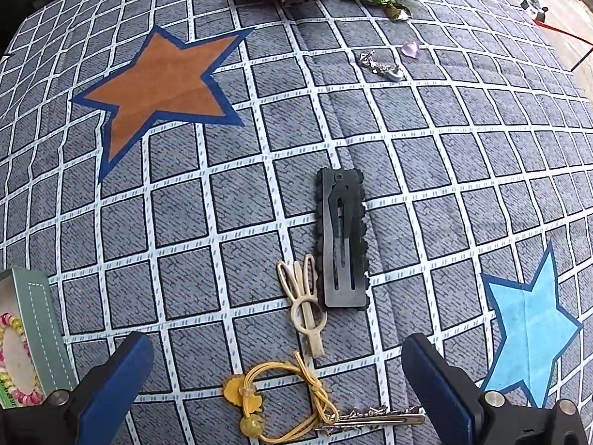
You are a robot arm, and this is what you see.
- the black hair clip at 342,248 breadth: 2.6 cm
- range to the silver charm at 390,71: 18.2 cm
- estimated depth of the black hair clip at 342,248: 16.3 cm
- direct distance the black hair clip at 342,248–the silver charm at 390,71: 14.1 cm
